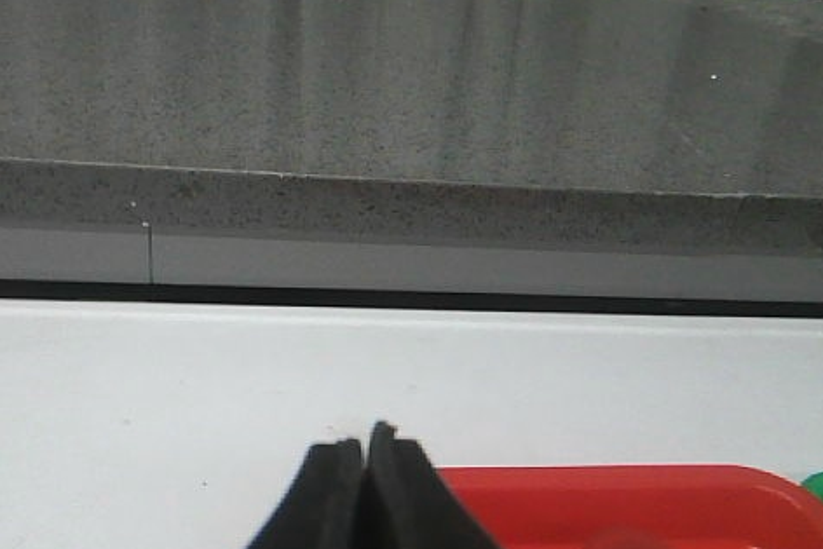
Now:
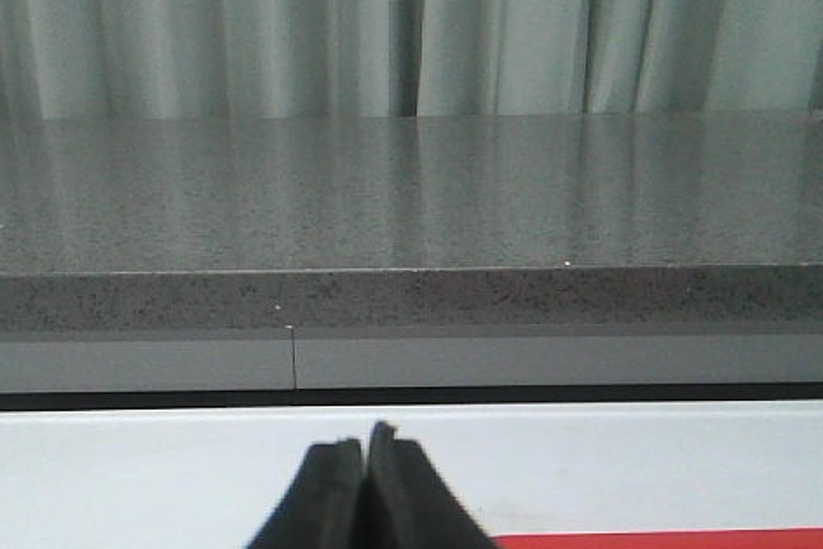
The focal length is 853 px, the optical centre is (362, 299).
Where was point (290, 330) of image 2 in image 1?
[146, 227]
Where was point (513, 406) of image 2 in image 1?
[372, 312]
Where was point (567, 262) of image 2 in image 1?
[436, 175]
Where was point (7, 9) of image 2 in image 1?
out of view
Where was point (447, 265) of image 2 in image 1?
[314, 171]
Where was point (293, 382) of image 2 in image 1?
[148, 277]
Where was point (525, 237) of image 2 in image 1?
[398, 139]
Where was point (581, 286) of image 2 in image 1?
[447, 202]
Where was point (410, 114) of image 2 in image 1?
out of view
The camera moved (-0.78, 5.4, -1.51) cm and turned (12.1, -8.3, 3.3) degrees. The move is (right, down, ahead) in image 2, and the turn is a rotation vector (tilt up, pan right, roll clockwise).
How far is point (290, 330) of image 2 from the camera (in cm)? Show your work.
Match in image 1: (146, 227)
Lens distortion: small
Corrected for the turn = (146, 227) rotated by (-12.1, 8.3, -3.3) degrees = (275, 416)
Shift in y = 416 − 330 = 86 px
Pixels from centre = 416 − 299 = 117 px
Depth = (focal length × move down − pixels from centre × move ahead) / shift = (853 × 5.4 − 117 × (-1.51)) / 86 = (4606.2 − (-176.67)) / 86 = 4782.87 / 86 = 55.6 cm
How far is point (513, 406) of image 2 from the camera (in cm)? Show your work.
Match in image 1: (372, 312)
Lens distortion: small
Corrected for the turn = (372, 312) rotated by (-12.1, 8.3, -3.3) degrees = (505, 493)
Shift in y = 493 − 406 = 87 px
Pixels from centre = 493 − 299 = 194 px
Depth = (focal length × move down − pixels from centre × move ahead) / shift = (853 × 5.4 − 194 × (-1.51)) / 87 = (4606.2 − (-292.94)) / 87 = 4899.14 / 87 = 56.3 cm
